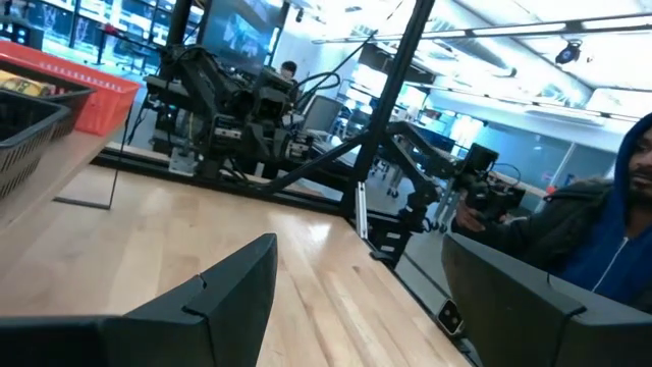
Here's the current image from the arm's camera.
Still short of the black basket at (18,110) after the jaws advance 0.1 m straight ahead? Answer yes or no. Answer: Yes.
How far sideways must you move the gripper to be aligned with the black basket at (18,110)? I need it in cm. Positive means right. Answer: -29.0
